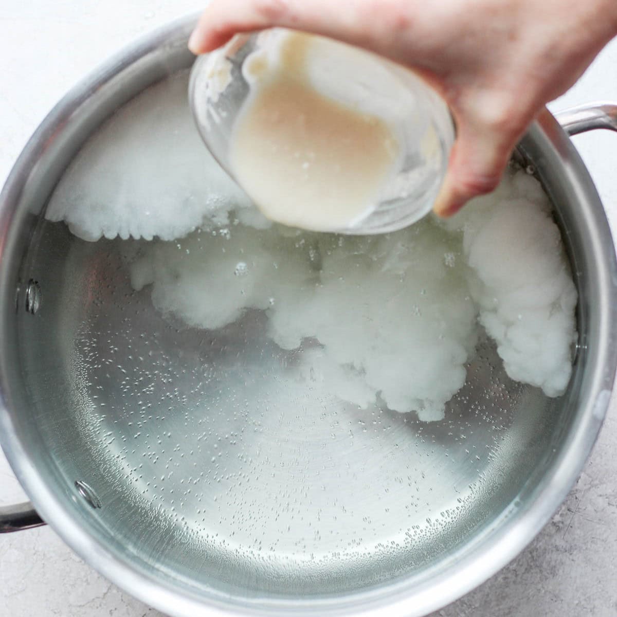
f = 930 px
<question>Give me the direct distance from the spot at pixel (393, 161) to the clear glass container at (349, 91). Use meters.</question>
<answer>roughly 0.028m</answer>
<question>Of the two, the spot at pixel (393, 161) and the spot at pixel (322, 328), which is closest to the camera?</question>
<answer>the spot at pixel (393, 161)</answer>
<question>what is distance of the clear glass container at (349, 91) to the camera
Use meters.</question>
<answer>roughly 0.318m</answer>
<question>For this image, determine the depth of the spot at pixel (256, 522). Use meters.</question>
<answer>roughly 0.396m</answer>
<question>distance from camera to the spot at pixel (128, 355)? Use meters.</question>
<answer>roughly 0.402m</answer>
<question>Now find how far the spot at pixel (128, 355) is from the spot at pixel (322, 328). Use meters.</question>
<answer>roughly 0.085m</answer>
